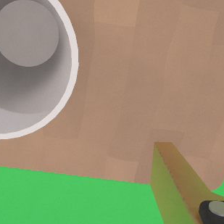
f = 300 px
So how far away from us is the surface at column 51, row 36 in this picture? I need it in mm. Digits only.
219
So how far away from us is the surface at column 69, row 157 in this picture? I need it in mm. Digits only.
261
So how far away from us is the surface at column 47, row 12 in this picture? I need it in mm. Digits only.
213
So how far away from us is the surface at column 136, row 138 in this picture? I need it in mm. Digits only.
261
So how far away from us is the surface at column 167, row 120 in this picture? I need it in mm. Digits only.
258
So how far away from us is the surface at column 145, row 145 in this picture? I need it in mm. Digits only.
265
